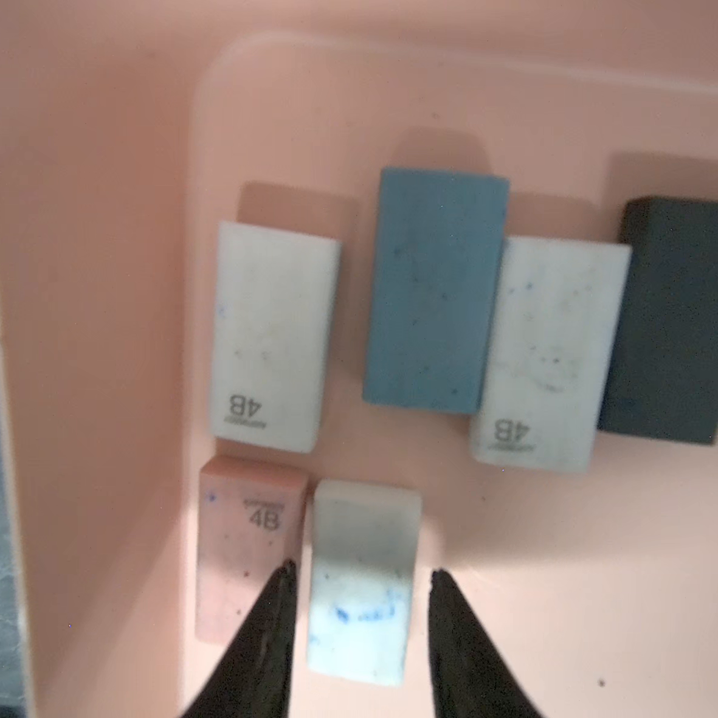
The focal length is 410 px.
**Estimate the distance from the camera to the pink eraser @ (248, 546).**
99mm.

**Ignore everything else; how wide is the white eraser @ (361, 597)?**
That'd be about 25mm.

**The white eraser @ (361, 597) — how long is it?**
Looks like 47mm.

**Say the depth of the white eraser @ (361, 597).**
It's about 98mm away.

